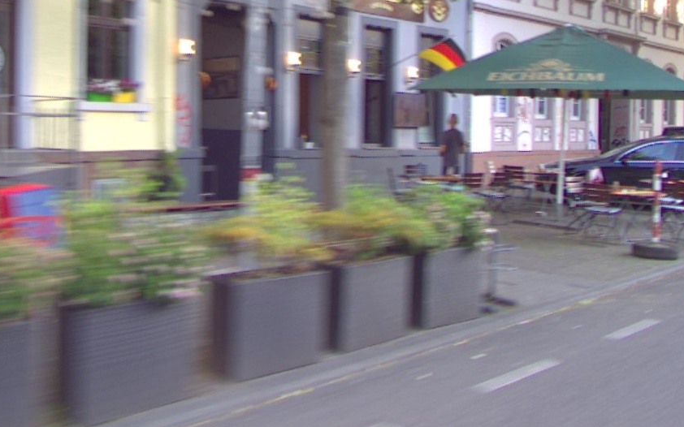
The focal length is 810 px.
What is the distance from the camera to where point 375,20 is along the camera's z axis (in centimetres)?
1709

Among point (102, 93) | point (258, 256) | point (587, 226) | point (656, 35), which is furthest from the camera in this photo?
point (656, 35)

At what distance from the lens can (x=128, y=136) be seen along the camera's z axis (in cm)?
1227

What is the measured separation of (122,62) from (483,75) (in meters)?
5.71

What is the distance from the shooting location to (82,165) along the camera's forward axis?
10210 millimetres

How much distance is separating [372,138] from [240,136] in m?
3.73

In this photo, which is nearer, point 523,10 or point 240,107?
point 240,107

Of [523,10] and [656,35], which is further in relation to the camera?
[656,35]

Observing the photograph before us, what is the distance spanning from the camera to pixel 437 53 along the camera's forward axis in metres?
17.1

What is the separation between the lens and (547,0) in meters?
23.3

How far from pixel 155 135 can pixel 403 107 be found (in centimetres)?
680

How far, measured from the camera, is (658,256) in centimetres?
1123

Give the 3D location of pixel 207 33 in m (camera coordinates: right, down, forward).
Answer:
(-2.68, -3.49, 15.96)

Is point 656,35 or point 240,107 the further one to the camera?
point 656,35

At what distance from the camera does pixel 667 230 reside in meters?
14.0

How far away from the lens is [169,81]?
12739 mm

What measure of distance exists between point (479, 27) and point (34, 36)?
12.5 m

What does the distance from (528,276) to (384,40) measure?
9.42 metres

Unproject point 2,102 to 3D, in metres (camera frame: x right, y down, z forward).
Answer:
(-4.07, -1.26, 9.11)

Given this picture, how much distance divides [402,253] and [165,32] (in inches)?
299

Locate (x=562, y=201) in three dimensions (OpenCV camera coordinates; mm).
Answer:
(4293, -288, 17682)

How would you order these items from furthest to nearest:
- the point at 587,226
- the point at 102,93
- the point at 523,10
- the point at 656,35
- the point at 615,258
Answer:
the point at 656,35 → the point at 523,10 → the point at 587,226 → the point at 102,93 → the point at 615,258

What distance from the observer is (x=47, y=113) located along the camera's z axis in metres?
10.4
